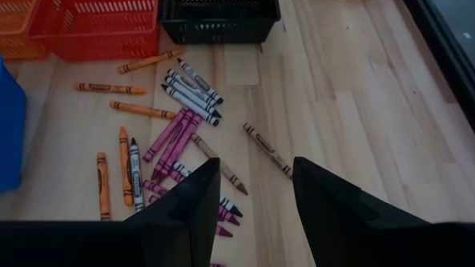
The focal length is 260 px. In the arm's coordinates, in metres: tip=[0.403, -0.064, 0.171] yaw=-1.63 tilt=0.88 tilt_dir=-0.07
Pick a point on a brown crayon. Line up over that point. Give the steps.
Brown crayon: at (271, 151)
Where the gripper would land: (242, 229)
Error right in the image ≈ 0.033 m
Error up in the image ≈ 0.081 m
Image right, in the arm's axes = (cos(yaw), sin(yaw)) = (cos(-1.63), sin(-1.63)) = (-0.059, -0.998)
Image up, in the arm's axes = (-sin(yaw), cos(yaw)) = (0.998, -0.059)
Move = error right * image right + error up * image up = 0.033 * (-0.059, -0.998) + 0.081 * (0.998, -0.059) = (0.079, -0.038) m
Goal = tip + move = (0.403, -0.064) + (0.079, -0.038) = (0.482, -0.102) m
Length of the move = sqrt(0.079^2 + (-0.038)^2) = 0.088 m
Lined up before moving (within 0.02 m)? 0.088 >= 0.02, so no
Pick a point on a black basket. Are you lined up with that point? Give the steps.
Black basket: at (223, 11)
Where the gripper would land: (242, 229)
Error right in the image ≈ -0.026 m
Error up in the image ≈ 0.308 m
Image right, in the arm's axes = (cos(yaw), sin(yaw)) = (cos(-1.63), sin(-1.63)) = (-0.059, -0.998)
Image up, in the arm's axes = (-sin(yaw), cos(yaw)) = (0.998, -0.059)
Move = error right * image right + error up * image up = -0.026 * (-0.059, -0.998) + 0.308 * (0.998, -0.059) = (0.309, 0.008) m
Goal = tip + move = (0.403, -0.064) + (0.309, 0.008) = (0.712, -0.056) m
Length of the move = sqrt(0.309^2 + 0.008^2) = 0.309 m
Lined up (within 0.02 m)? 0.309 >= 0.02, so no
